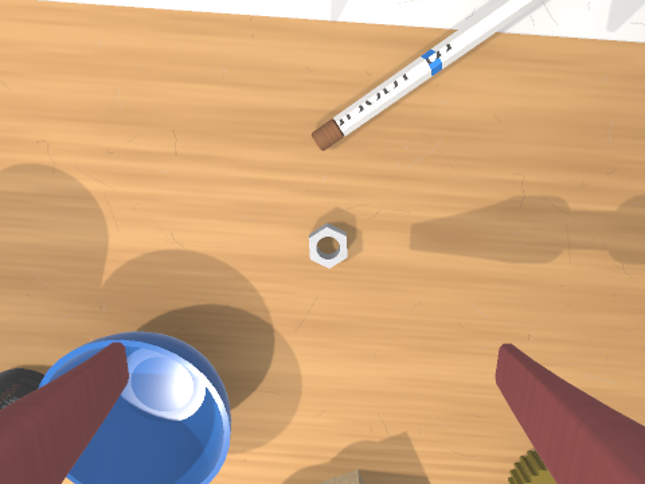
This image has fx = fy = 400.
The depth at the nut at 328,257 is 8.3 inches.
The distance from the camera to the spot at pixel 582,377 is 9.1 inches.
As the crow flies, the nut at 328,257 to the bowl at 156,416 is 5.6 inches.
Of the pencil at 421,70 and the bowl at 156,416, the one with the larger depth is the bowl.
The distance from the camera to the spot at pixel 128,311 comes out to 8.9 inches.
The depth at the spot at pixel 214,436 is 8.8 inches.
